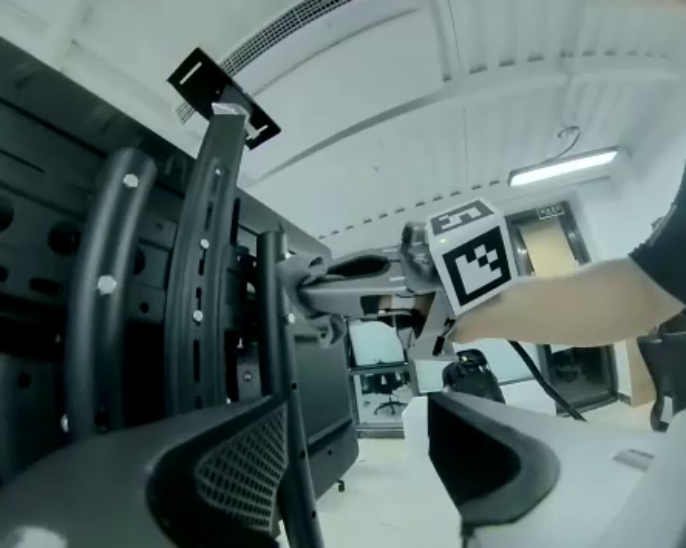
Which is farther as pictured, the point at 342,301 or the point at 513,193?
the point at 513,193

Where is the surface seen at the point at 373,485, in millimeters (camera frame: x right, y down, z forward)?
(254, 1994, 1707)

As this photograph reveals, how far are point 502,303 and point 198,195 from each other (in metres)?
0.373

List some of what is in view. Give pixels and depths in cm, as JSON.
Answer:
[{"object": "thin black stand bar", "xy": [291, 497], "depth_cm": 22.7}]

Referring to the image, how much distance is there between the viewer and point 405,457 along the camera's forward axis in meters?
2.130

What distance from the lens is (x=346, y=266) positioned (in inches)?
9.89

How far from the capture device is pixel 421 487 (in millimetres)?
1509

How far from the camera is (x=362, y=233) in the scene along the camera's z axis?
338.2 cm

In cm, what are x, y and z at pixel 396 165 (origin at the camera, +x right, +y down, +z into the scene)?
(52.4, -109.6, 220.2)

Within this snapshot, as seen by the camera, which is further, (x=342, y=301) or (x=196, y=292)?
(x=196, y=292)

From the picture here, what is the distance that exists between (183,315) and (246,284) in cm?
11.7

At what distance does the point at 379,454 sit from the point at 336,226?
307.5 centimetres

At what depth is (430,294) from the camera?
0.187 m

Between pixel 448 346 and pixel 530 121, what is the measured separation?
8.357 ft

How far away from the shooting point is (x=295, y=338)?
1.353 feet

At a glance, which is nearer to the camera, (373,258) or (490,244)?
(490,244)

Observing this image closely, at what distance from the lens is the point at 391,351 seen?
10.571ft

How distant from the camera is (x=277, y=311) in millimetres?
314
